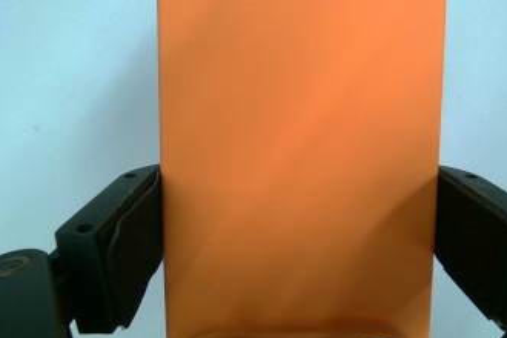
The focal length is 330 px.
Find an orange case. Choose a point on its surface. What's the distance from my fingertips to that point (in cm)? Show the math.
Where the fingertips would meet: at (304, 190), depth ≈ 11.2 cm
Orange case: at (300, 80), depth ≈ 8.1 cm
Ahead = object depth - fingertip depth = 8.1 - 11.2 = -3.1 cm
Right of the fingertips ≈ -0.4 cm
Down from the fingertips ≈ -2.7 cm
Straight-line distance = √(ahead² + right² + down²) = √((-3.1)² + (-0.4)² + (-2.7)²) = 4.1 cm
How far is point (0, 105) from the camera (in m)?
0.169
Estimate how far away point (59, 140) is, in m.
0.171
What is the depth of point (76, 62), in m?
0.171
